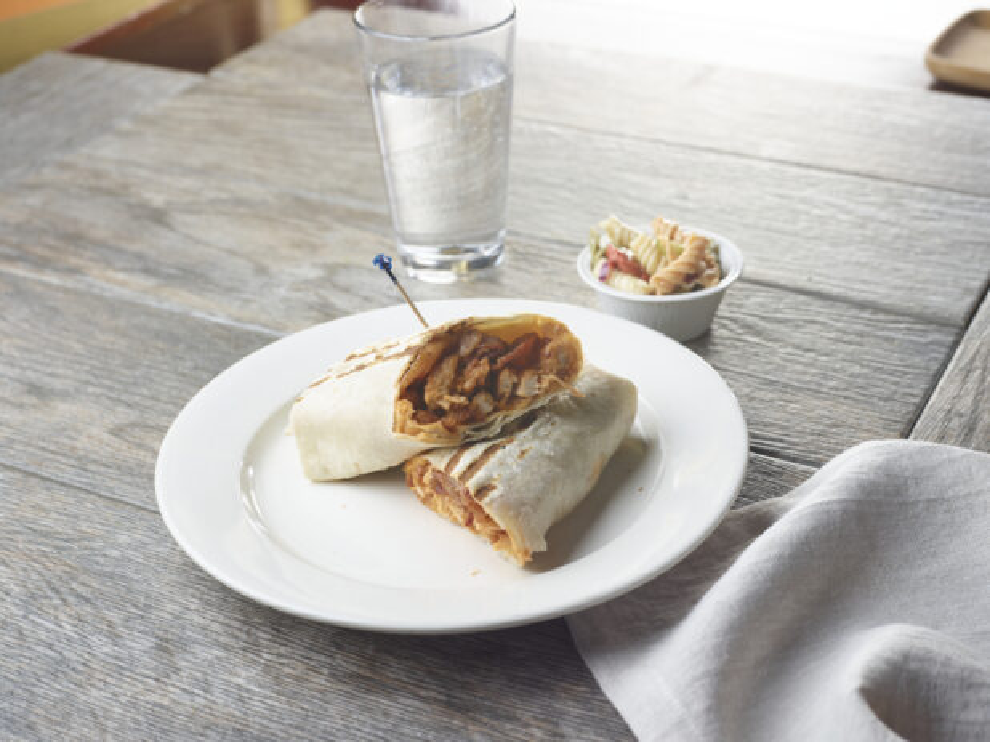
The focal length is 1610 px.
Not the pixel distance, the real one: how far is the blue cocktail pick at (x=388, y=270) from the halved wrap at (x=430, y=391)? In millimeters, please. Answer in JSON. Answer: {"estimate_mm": 81}
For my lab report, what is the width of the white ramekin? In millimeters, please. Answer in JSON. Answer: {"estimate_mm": 75}
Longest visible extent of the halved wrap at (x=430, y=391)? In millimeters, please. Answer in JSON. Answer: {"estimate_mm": 134}
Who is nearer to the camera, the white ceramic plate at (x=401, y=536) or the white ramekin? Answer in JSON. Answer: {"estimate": "white ceramic plate"}
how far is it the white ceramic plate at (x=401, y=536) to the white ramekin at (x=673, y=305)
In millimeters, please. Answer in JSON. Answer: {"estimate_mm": 205}
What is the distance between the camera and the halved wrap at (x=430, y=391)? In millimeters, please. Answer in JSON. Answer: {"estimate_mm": 724}
